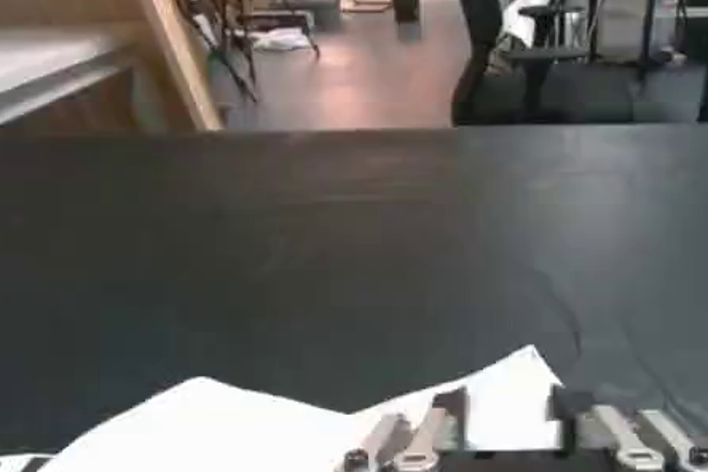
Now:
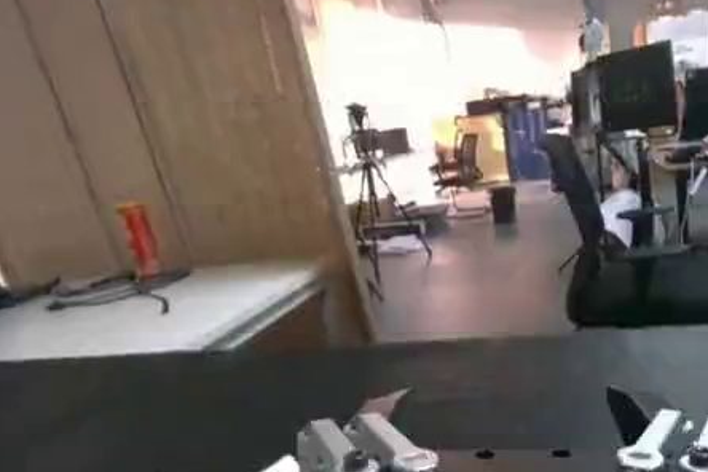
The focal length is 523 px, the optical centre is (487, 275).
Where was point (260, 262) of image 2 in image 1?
[35, 27]
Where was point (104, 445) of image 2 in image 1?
out of view
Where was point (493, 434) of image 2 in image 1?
[230, 255]
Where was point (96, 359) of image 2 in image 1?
out of view
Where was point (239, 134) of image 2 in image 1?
out of view
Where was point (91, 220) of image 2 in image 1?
out of view
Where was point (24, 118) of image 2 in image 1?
out of view
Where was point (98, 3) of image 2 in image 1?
out of view
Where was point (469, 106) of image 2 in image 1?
out of view
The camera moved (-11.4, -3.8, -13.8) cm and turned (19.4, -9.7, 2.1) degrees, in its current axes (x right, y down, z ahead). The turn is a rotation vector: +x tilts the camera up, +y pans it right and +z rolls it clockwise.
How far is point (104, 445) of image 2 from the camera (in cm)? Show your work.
Same point in image 1: out of view, so can't triangulate
Depth ≈ 58.3 cm
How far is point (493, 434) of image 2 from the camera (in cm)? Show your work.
Same point in image 1: (230, 255)
Lens distortion: small
Without the rotation = (230, 255) rotated by (-19.4, 9.7, -2.1) degrees = (327, 441)
Shift in x = 327 - 493 = -166 px
Pixels from centre = 327 - 487 = -160 px
Depth = (focal length × move right - pixels from centre × move ahead) / shift = (523 × (-11.4) - (-160) × (-13.8)) / (-166) = (-5962.2 - 2208) / (-166) = -8170.2 / (-166) = 49.2 cm
